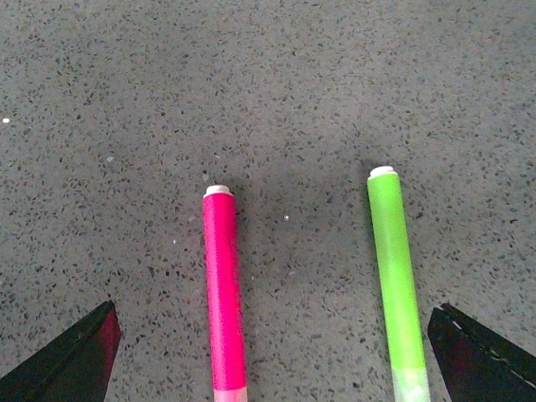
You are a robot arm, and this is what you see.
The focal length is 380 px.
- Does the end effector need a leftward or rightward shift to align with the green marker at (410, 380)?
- right
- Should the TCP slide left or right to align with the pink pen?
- left
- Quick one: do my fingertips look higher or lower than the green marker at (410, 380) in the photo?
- higher
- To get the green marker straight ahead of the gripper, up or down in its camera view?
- down
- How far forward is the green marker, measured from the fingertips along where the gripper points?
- around 3.4 cm
